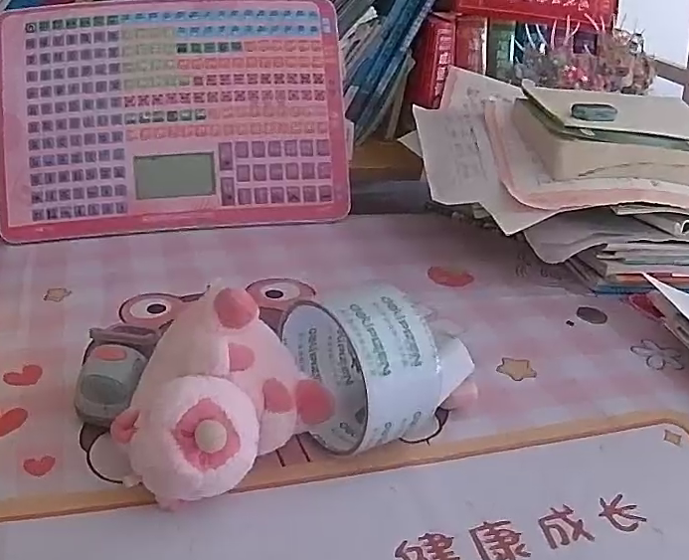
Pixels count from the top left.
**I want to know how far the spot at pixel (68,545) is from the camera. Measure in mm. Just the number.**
302

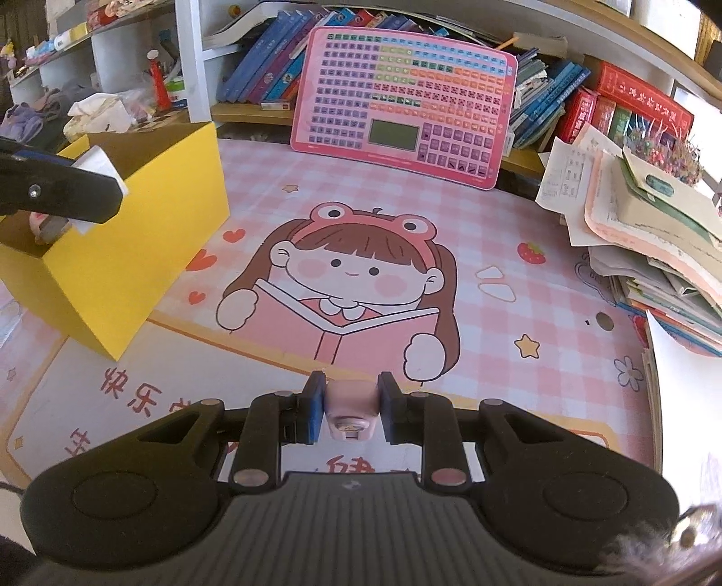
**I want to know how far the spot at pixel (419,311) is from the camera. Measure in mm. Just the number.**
286

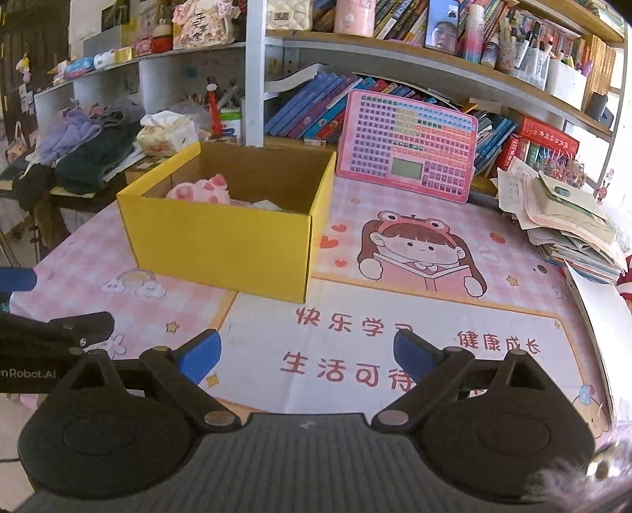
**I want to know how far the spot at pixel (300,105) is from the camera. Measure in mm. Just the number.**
682

